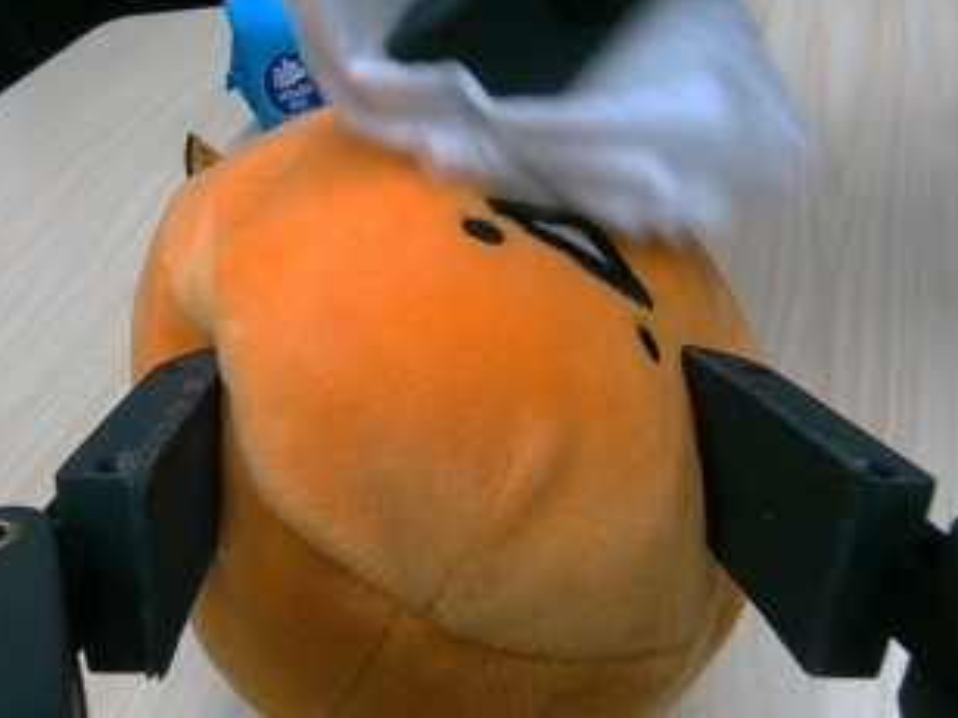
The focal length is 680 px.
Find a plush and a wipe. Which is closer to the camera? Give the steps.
Plush: at (465, 570), depth ≈ 6.9 cm
Wipe: at (667, 141), depth ≈ 9.4 cm
Comparison: 6.9 < 9.4
Closer: plush
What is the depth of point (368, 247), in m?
0.079
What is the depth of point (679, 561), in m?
0.078
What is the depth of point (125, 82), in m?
0.444
